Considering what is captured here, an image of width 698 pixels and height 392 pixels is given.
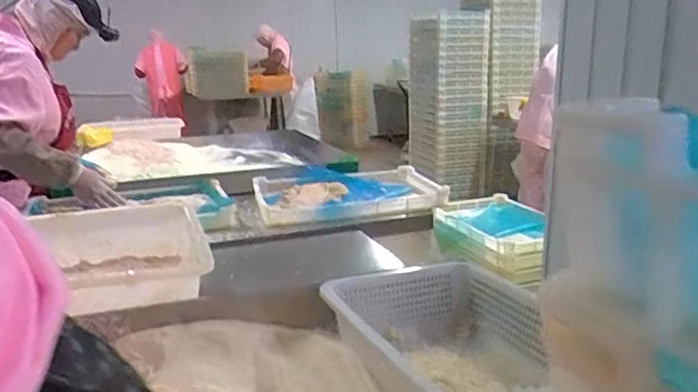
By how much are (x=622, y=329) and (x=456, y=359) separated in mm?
663

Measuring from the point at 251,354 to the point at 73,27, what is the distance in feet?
5.064

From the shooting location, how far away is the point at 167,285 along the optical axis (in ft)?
2.747

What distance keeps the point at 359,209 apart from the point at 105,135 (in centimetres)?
151.0

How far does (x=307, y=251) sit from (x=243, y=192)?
0.677 metres

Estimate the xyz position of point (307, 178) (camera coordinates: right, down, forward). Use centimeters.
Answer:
(-14.8, -6.1, 201.4)

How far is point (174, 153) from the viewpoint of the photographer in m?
2.629

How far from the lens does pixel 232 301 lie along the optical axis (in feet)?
2.975

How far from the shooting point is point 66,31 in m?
1.886

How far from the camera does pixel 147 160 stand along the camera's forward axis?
95.52 inches

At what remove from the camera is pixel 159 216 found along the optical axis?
3.827 ft

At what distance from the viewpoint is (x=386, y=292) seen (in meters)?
0.900

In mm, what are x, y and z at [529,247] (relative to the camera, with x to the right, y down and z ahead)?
(663, 189, 2100)

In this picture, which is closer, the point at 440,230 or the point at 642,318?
the point at 642,318

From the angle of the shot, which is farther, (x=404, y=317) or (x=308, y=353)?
(x=404, y=317)

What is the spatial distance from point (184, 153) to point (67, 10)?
0.919 metres

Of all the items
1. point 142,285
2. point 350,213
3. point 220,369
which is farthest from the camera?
point 350,213

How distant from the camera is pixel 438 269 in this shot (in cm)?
91.2

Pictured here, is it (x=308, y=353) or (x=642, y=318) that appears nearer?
(x=642, y=318)

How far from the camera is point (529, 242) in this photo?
2.117 m

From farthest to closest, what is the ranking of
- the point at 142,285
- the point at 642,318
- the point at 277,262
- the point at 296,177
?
the point at 296,177 > the point at 277,262 > the point at 142,285 > the point at 642,318

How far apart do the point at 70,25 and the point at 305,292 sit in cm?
145.1

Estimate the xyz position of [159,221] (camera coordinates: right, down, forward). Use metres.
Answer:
(-0.383, 0.053, 1.159)
